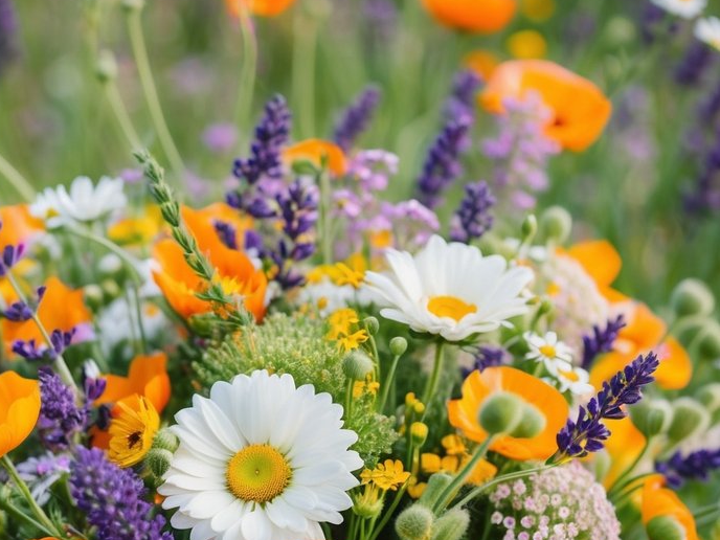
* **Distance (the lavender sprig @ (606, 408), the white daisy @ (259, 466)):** 12.3cm.
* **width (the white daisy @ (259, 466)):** 6.9cm.
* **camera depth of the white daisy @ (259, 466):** 64.4cm.
